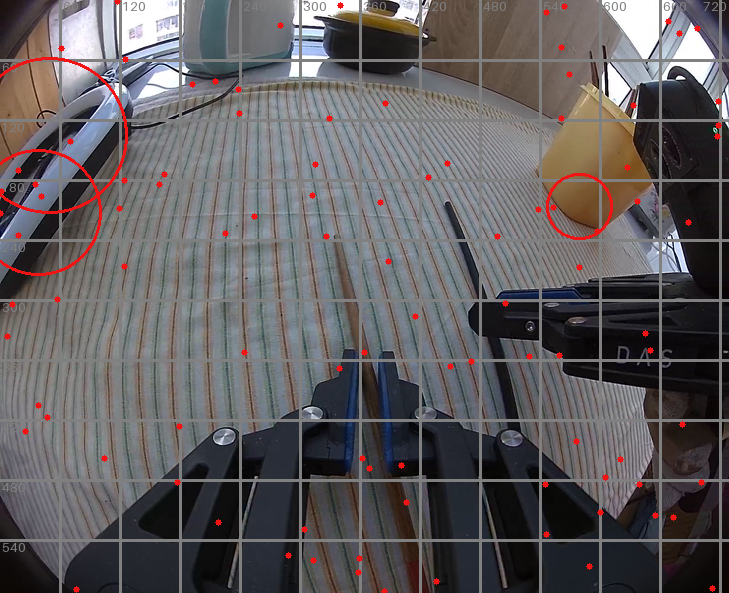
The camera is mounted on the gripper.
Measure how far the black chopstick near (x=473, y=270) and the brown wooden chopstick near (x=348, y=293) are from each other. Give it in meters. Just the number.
0.083
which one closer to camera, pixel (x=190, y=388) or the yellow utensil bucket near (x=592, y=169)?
pixel (x=190, y=388)
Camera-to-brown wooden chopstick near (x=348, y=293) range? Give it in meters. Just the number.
0.145
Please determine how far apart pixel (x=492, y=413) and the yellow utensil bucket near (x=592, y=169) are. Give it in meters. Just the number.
0.259
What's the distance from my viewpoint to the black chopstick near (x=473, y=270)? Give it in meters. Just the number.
0.170
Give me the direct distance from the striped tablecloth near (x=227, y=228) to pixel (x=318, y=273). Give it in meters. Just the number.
0.060
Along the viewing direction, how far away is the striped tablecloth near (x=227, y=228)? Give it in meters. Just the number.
0.145
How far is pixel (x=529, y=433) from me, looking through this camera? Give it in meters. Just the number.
0.129
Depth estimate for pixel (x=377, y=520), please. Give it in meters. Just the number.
0.094
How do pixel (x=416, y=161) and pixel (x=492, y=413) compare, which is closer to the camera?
pixel (x=492, y=413)
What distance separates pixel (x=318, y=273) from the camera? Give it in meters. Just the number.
0.146
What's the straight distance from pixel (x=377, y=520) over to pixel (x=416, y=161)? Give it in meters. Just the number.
0.246
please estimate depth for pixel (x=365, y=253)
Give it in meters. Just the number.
0.159
